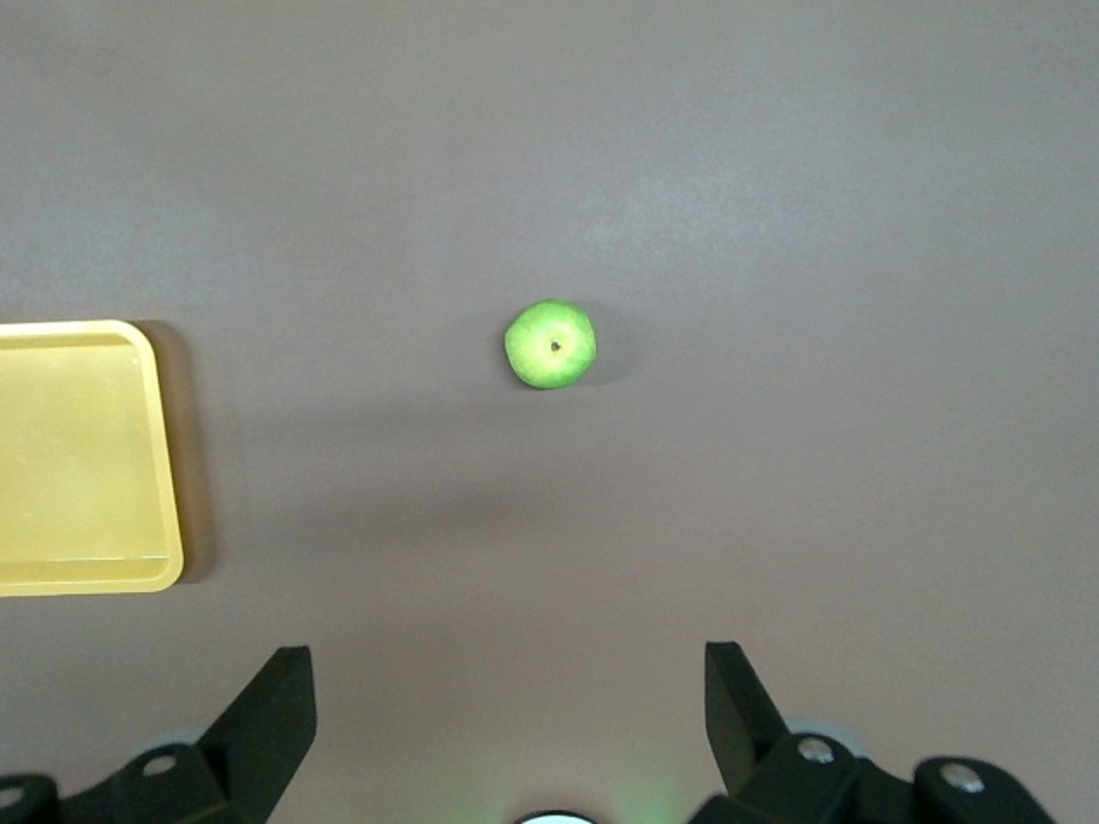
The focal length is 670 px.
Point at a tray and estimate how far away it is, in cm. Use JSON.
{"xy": [90, 522], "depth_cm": 66.0}
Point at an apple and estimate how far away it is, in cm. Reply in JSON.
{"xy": [552, 335], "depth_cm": 55.0}
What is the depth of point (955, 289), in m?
0.593
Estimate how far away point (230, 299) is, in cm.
61.8
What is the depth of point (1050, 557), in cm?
63.5
